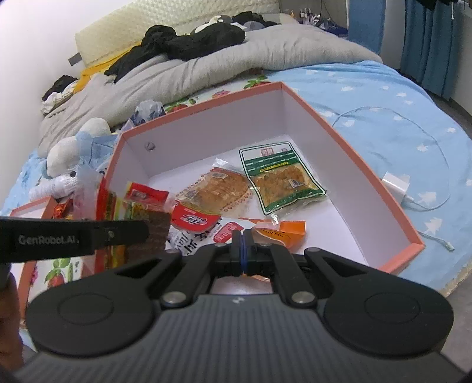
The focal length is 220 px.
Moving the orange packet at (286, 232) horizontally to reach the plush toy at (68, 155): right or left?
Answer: left
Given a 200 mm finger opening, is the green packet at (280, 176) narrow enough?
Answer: yep
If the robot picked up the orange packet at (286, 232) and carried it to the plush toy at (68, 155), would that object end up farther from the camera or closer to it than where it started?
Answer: farther
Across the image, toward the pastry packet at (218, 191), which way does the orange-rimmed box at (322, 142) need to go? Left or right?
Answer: left
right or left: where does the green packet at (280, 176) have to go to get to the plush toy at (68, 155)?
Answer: left
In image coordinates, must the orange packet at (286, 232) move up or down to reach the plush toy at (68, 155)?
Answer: up
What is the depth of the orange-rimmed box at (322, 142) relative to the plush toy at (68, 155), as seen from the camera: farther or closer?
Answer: closer
